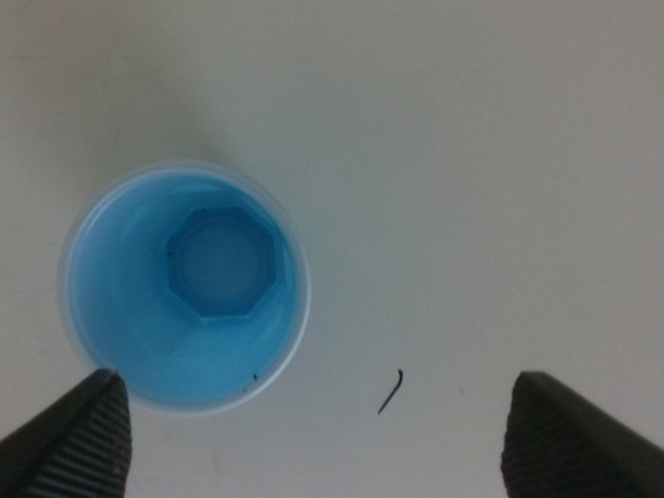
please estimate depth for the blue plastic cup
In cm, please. It's about 24.9 centimetres away.
